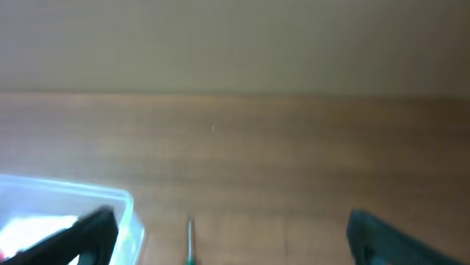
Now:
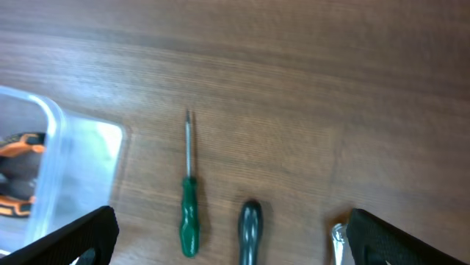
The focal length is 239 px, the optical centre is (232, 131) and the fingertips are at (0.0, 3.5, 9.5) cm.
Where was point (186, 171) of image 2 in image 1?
[187, 257]
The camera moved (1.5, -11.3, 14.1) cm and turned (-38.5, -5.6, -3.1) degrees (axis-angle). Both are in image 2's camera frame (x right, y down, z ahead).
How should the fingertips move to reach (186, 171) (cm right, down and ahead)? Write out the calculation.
In image 1: (187, 257)
Lens distortion: small
With the camera's turn undone = (187, 257) rotated by (38.5, 5.6, 3.1) degrees = (213, 84)
Disparity in y = 84 - 171 = -87 px
Pixels from centre = 84 - 131 = -47 px
Depth = (focal length * move down - pixels from centre * move ahead) / disparity = (239 * (-11.3) - (-47) * 14.1) / (-87) = (-2700.7 - (-662.7)) / (-87) = -2038 / (-87) = 23.4 cm
Right of the camera = (x - centre x) * depth / focal length = (186 - 232) * 23.4 / 239 = -4.5 cm
Down from the camera = (y - centre y) * depth / focal length = (171 - 131) * 23.4 / 239 = 3.9 cm
Offset = (right, down, depth) - fingertips = (-4.5, 3.9, 23.4) - (0.0, 3.5, 9.5) = (-4.5, 0.4, 13.9) cm
Between the fingers? no
